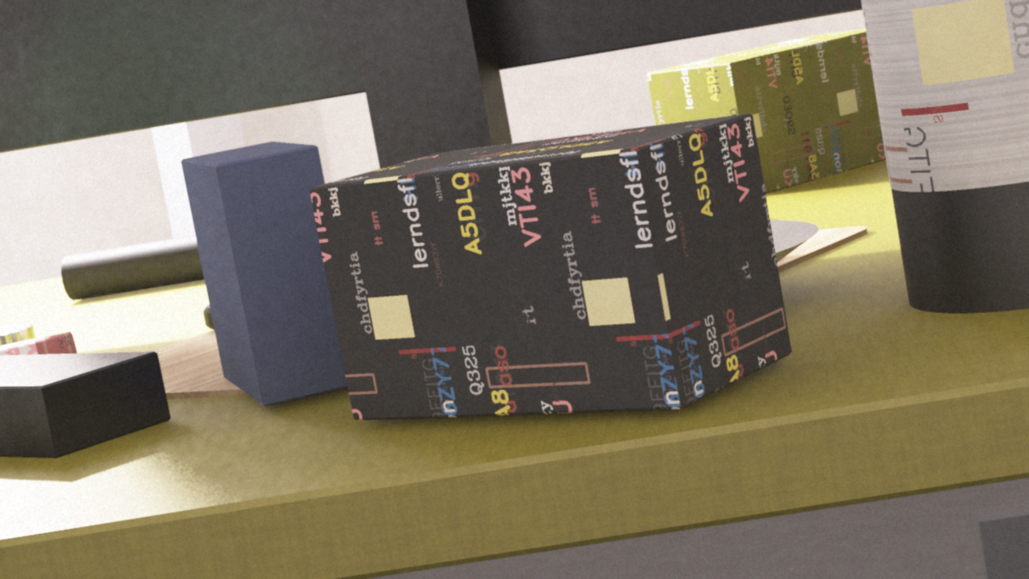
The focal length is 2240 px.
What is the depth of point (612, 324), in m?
0.64
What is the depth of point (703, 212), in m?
0.65
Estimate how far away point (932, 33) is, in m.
0.70
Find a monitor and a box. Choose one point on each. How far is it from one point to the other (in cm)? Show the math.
Monitor: pixel (321, 56), depth ≈ 102.8 cm
Box: pixel (787, 103), depth ≈ 115.9 cm
Offset across the image ≈ 23.0 cm
Depth offset = 115.9 - 102.8 = 13.1 cm
Distance = √(offset across the image² + depth offset²) = √(23.0² + 13.1²) = 26.5 cm
